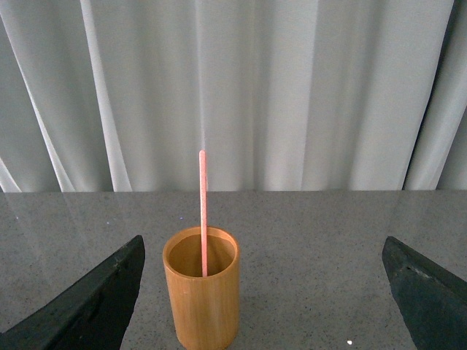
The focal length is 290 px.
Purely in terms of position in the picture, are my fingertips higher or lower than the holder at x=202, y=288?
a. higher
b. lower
a

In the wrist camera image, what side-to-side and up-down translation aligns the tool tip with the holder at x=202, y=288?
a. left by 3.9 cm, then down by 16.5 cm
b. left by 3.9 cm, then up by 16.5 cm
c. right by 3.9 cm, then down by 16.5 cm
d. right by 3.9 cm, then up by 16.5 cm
a

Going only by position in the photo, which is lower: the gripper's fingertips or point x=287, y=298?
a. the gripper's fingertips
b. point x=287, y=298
b

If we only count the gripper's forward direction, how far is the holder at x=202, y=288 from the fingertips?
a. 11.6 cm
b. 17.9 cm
a

